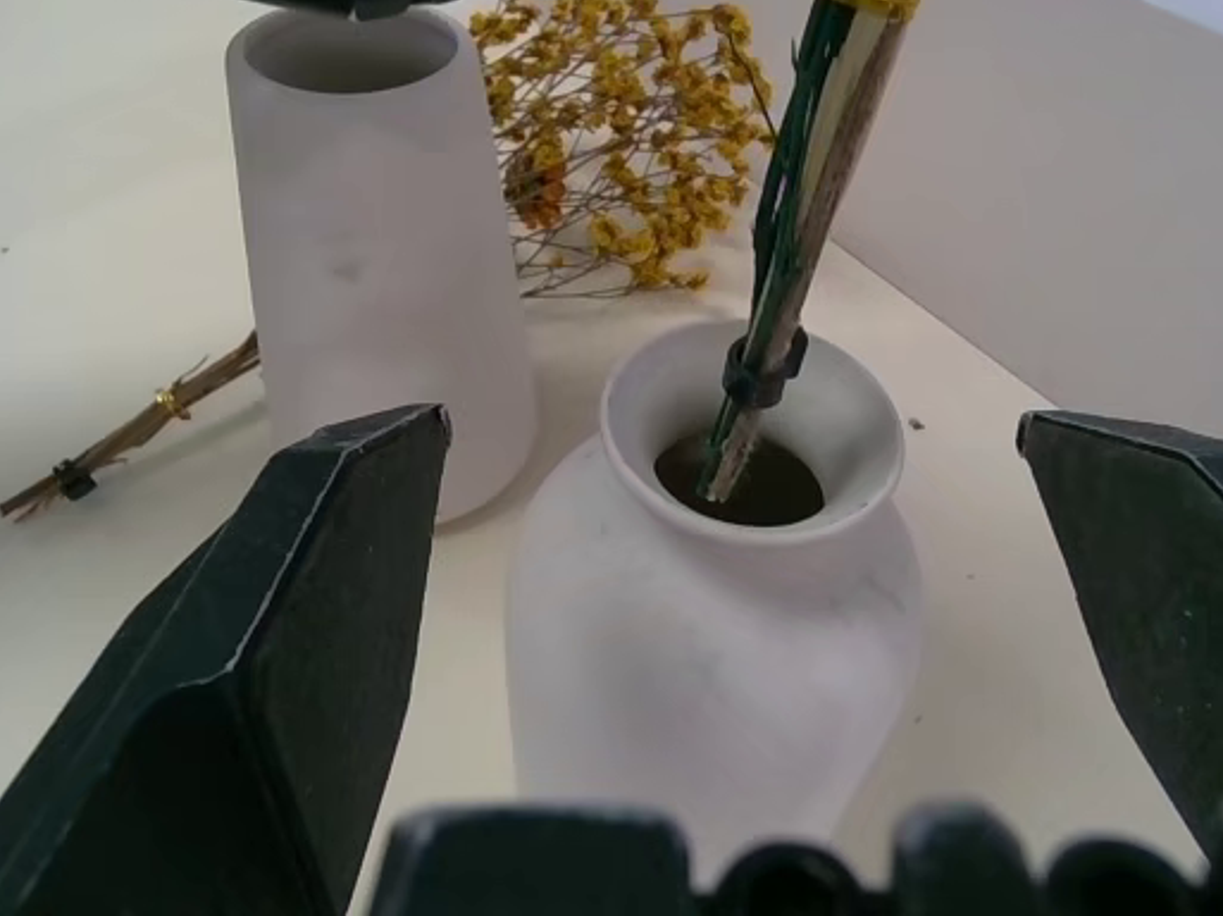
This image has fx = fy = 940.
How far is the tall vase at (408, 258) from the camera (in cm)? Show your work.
Real span ≈ 6.7 cm
Opposite edges: (252, 281), (509, 244)
Span in pixels = sqrt((509 - 252)^2 + (281 - 244)^2) = 260 px
Distance = focal length * real span / span in pixels = 940 * 6.7 / 260 = 24.2 cm
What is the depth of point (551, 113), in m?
0.36
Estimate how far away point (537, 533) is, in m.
0.17
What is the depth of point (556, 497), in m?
0.18
